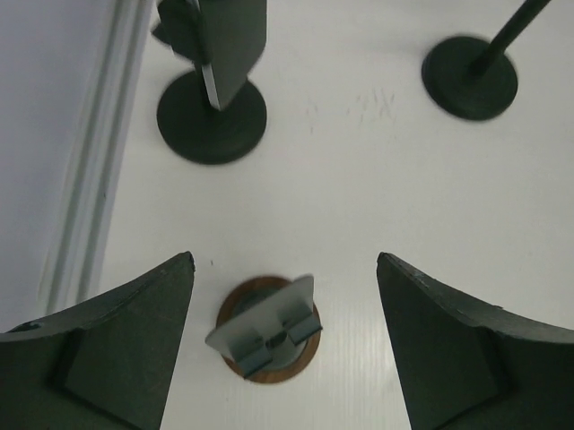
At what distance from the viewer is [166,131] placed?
349 millimetres

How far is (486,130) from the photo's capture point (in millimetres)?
399

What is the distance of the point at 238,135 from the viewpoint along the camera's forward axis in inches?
13.94

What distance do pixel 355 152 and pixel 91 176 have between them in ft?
0.91

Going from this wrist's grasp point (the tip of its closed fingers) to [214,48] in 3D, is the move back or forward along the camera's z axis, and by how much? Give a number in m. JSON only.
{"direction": "forward", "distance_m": 0.048}

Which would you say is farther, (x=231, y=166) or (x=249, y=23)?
(x=231, y=166)

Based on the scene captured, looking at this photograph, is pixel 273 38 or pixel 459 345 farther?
pixel 273 38

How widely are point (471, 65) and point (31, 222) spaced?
48.9cm

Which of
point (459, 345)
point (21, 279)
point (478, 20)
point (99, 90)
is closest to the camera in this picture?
point (459, 345)

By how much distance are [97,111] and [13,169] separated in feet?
0.39

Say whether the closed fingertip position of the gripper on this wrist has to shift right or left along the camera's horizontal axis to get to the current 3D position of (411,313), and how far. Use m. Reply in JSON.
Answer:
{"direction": "right", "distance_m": 0.040}

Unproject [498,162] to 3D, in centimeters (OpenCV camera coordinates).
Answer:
(23.3, -6.5, 38.9)

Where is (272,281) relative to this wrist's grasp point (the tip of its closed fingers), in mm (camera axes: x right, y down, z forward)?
(-14, 39, 176)

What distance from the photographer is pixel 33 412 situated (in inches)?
2.43

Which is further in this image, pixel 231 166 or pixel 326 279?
pixel 231 166

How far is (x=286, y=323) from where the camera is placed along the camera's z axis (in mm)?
245

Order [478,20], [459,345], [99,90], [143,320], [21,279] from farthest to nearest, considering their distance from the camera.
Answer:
[478,20], [99,90], [21,279], [143,320], [459,345]

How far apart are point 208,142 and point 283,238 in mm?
121

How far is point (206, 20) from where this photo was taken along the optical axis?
178 mm

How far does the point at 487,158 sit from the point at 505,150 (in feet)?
0.09

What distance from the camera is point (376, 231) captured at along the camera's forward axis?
1.158ft

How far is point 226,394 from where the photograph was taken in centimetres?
30.0

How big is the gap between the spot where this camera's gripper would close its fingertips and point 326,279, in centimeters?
19.4

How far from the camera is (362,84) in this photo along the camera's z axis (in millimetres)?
400

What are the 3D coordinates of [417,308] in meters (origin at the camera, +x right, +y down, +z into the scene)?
(0.038, 0.026, 0.104)

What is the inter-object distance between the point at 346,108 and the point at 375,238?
0.15 metres

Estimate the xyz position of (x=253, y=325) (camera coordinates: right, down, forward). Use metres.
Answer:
(-0.021, 0.063, 0.212)
